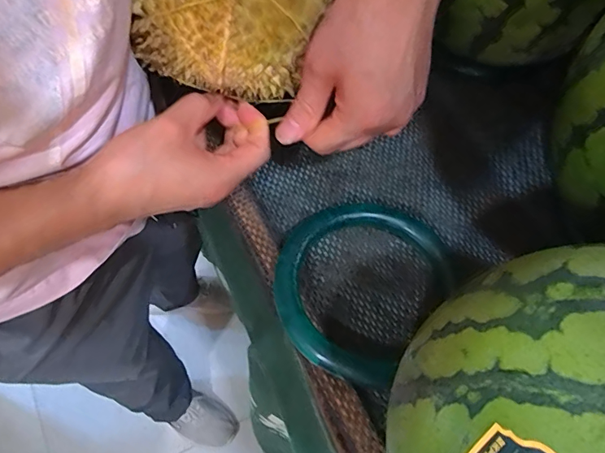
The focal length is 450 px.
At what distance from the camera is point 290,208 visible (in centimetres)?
38.8

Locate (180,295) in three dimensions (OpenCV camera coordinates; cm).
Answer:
(-32.7, 18.7, 121.7)

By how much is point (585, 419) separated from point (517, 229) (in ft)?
0.809

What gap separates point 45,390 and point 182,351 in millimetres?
362

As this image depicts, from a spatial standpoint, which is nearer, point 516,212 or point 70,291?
point 516,212

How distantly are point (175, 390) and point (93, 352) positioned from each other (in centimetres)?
52.1

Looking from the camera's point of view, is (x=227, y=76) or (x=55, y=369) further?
(x=55, y=369)

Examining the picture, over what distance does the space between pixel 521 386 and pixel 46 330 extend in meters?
0.468

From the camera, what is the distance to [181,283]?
1157mm

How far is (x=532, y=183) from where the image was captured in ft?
1.210

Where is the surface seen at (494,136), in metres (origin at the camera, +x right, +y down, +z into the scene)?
(0.160, -0.075, 0.379)

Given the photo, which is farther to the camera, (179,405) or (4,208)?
(179,405)

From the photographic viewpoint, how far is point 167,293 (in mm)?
1125

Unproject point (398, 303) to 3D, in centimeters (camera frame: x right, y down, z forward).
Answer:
(7.5, 6.0, 35.3)

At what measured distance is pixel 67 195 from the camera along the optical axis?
288 mm

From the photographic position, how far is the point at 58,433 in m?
1.180

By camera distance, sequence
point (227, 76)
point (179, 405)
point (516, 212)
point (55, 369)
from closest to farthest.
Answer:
point (227, 76) → point (516, 212) → point (55, 369) → point (179, 405)

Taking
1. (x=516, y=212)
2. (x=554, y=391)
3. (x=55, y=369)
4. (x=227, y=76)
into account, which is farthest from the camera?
(x=55, y=369)

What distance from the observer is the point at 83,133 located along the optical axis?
0.993 ft

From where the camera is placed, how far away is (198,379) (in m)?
1.236

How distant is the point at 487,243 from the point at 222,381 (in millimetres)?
1034

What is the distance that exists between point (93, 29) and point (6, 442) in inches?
51.43

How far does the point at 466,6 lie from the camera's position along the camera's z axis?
1.055 ft
